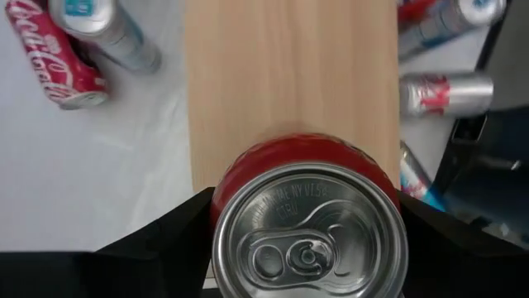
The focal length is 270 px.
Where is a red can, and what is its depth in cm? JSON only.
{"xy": [310, 223], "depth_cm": 7.7}
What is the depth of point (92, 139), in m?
0.363
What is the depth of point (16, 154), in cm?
35.3
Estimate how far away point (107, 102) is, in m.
0.362
